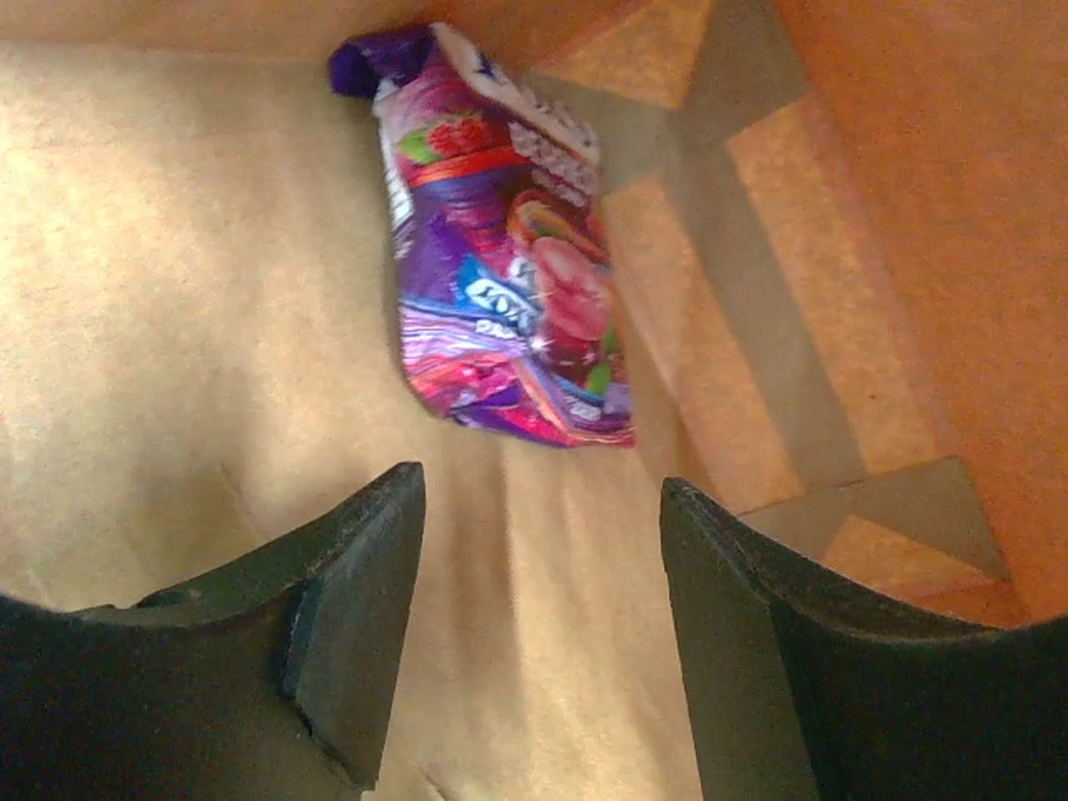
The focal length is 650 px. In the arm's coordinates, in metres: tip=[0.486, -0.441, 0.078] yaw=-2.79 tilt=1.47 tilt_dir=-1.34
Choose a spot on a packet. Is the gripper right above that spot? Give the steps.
Packet: at (476, 334)
Spot straight below the gripper: (393, 534)
Error right in the image ≈ 0.006 m
Error up in the image ≈ 0.063 m
Image right, in the arm's axes = (cos(yaw), sin(yaw)) = (cos(-2.79), sin(-2.79)) = (-0.939, -0.344)
Image up, in the arm's axes = (-sin(yaw), cos(yaw)) = (0.344, -0.939)
Move = error right × image right + error up × image up = 0.006 × (-0.939, -0.344) + 0.063 × (0.344, -0.939) = (0.016, -0.061) m
Goal = tip + move = (0.486, -0.441) + (0.016, -0.061) = (0.502, -0.502) m
Distance to move = √(0.016² + (-0.061)²) = 0.063 m
Lined up (within 0.02 m)? 0.063 ≥ 0.02, so no
